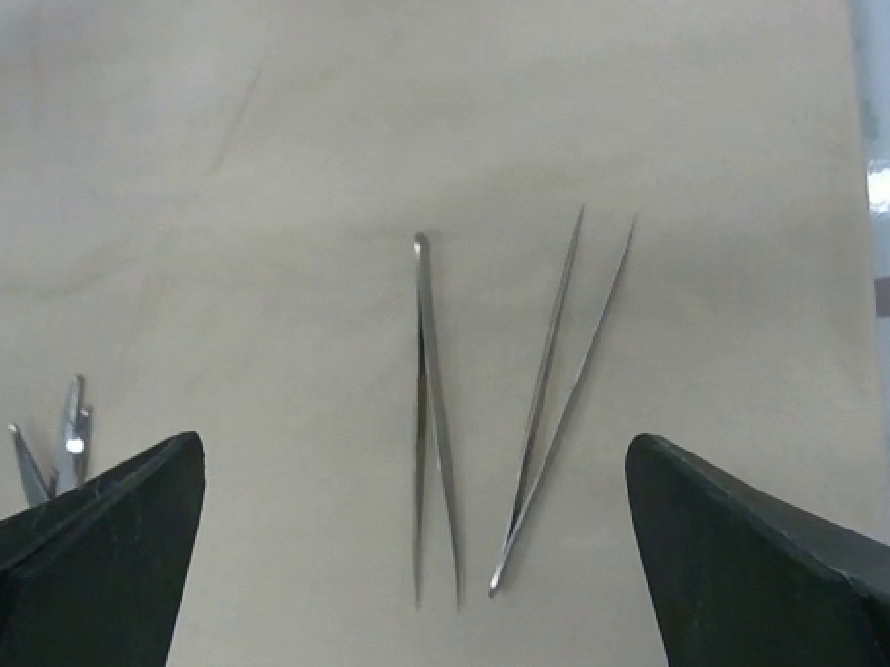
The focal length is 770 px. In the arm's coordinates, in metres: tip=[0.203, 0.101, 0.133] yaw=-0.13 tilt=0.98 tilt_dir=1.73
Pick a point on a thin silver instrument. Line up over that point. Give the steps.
Thin silver instrument: at (582, 371)
Going straight down, the gripper lands at: (554, 431)
Offset right in the picture ≈ 0.010 m
Offset up in the picture ≈ 0.019 m
Picture right, in the arm's axes = (cos(yaw), sin(yaw)) = (cos(-0.13), sin(-0.13)) = (0.992, -0.130)
Picture up, in the arm's axes = (-sin(yaw), cos(yaw)) = (0.130, 0.992)
Move = offset right · picture right + offset up · picture up = 0.010 · (0.992, -0.130) + 0.019 · (0.130, 0.992) = (0.012, 0.018) m
New position = tip + move = (0.203, 0.101) + (0.012, 0.018) = (0.215, 0.119) m
Distance to move = √(0.012² + 0.018²) = 0.022 m
Lined up to begin with (within 0.02 m)? 0.022 ≥ 0.02, so no
